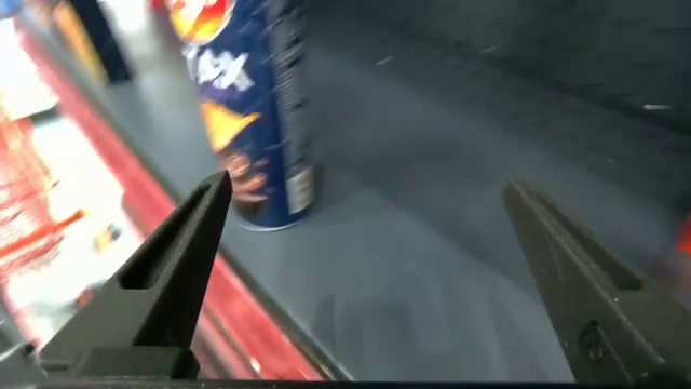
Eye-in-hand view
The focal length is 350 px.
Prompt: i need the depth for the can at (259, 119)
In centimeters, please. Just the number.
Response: 18.9

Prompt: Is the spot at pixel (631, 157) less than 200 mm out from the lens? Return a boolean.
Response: false

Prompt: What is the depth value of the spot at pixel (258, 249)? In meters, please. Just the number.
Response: 0.239

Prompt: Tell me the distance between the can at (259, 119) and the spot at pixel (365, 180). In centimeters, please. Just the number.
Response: 12.7

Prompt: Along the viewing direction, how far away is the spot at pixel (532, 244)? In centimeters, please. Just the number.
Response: 10.1

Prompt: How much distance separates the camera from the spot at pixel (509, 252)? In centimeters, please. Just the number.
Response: 24.5

